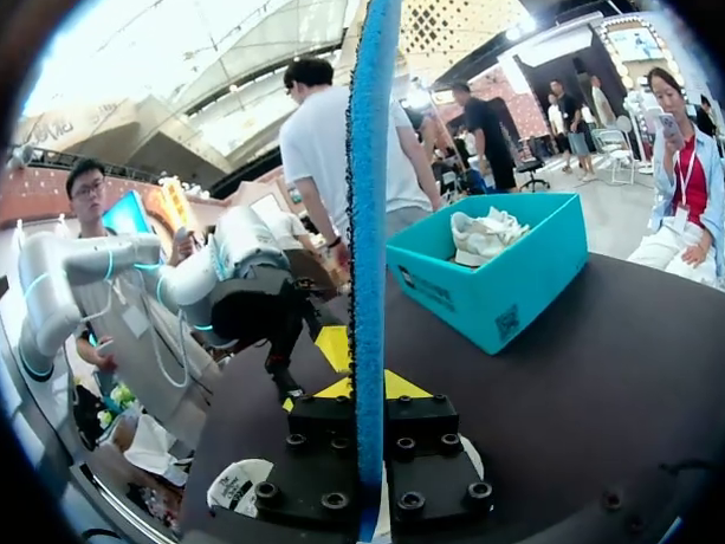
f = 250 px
How far away does pixel <581, 265> sit from the point where this was shot?
a. 15.7 cm
b. 33.2 cm
b.
How far away does pixel <244, 192> sit from the point where this was shot?
a. 616.9 cm
b. 1121.0 cm
a.
How far away does pixel <416, 308> sit from the point where this was shot?
a. 7.5 cm
b. 14.5 cm
c. 53.8 cm
d. 27.9 cm
c.
How far away does pixel <425, 273> sit from the point where this was shot?
a. 79.1 cm
b. 41.2 cm
b.
How far away does pixel <412, 85> sit from the point where this was shot?
a. 860.2 cm
b. 488.0 cm
b.
How far away does pixel <237, 290> sit from the point where this was shot?
a. 15.6 cm
b. 49.6 cm
c. 22.9 cm
d. 33.7 cm
c.
Compute the norm of the vector from pixel <581, 265> to pixel <237, 290>.
a. 35.2 cm
b. 54.5 cm
b.
